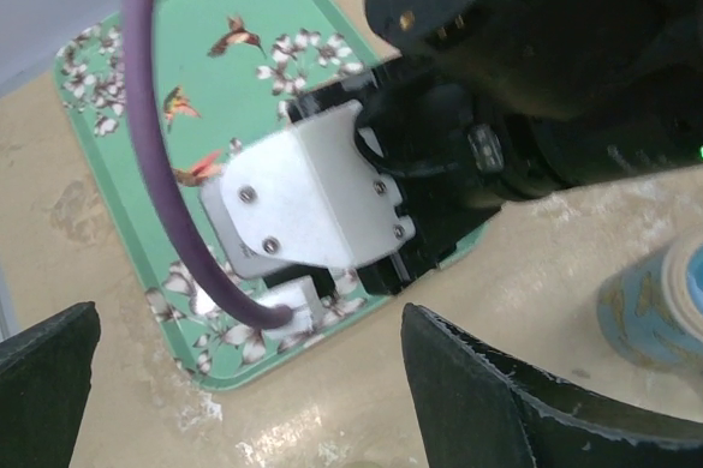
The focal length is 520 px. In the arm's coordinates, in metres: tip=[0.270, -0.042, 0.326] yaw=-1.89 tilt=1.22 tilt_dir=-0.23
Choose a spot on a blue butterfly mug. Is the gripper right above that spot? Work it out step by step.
Blue butterfly mug: pixel (687, 306)
Going straight down, the gripper lands at: (266, 326)
Gap right in the image ≈ 0.208 m
Gap up in the image ≈ 0.035 m
Image right, in the arm's axes = (cos(yaw), sin(yaw)) = (cos(-1.89), sin(-1.89)) = (-0.314, -0.949)
Image up, in the arm's axes = (-sin(yaw), cos(yaw)) = (0.949, -0.314)
Move = gap right · image right + gap up · image up = 0.208 · (-0.314, -0.949) + 0.035 · (0.949, -0.314) = (-0.032, -0.208) m
Target = tip + move = (0.270, -0.042) + (-0.032, -0.208) = (0.238, -0.250) m
Length of the move = √((-0.032)² + (-0.208)²) = 0.210 m
Lined up (within 0.02 m)? 0.210 ≥ 0.02, so no
